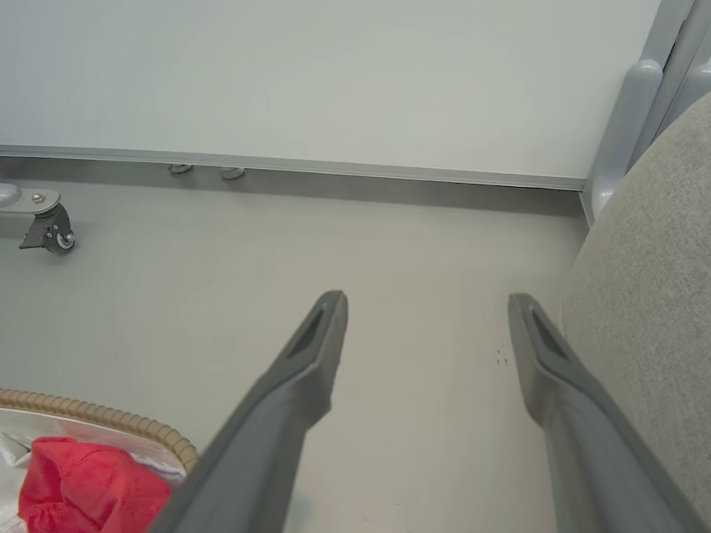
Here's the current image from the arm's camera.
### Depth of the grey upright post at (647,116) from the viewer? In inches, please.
Its depth is about 17.4 in.

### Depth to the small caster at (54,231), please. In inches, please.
I'd estimate 23.3 in.

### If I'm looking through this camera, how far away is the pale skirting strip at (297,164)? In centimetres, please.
It's roughly 60.2 cm from the lens.

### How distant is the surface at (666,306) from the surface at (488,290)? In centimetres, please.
Around 32.5 cm, point to point.

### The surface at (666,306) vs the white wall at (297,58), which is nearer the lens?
The surface at (666,306) is closest.

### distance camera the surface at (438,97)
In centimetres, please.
About 49.0 cm.

